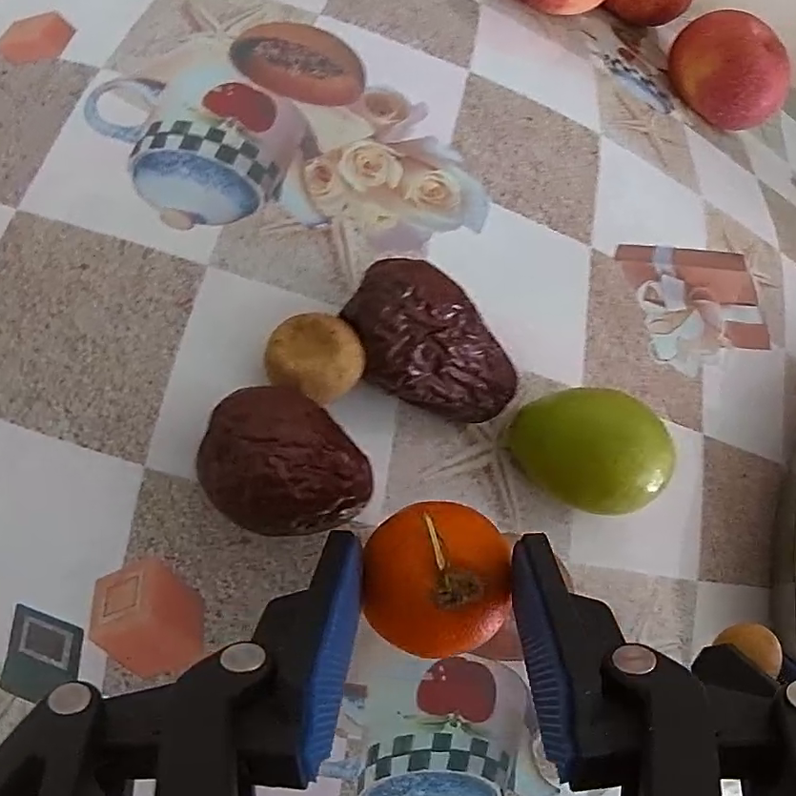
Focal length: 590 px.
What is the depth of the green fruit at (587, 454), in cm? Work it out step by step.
Actual size: about 3.8 cm
Endpoints: (557, 499), (628, 394)
Size in pixels = sqrt((628 - 557)^2 + (499 - 394)^2) = 127 px
Distance = focal length * actual size / size in pixels = 590 * 3.8 / 127 = 17.7 cm
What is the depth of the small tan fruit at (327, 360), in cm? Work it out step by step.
Actual size: about 2.7 cm
Endpoints: (269, 334), (362, 377)
Size in pixels = sqrt((362 - 269)^2 + (377 - 334)^2) = 102 px
Distance = focal length * actual size / size in pixels = 590 * 2.7 / 102 = 15.6 cm
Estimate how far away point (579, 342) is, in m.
0.21
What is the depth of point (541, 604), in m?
0.09
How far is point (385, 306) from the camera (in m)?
0.15
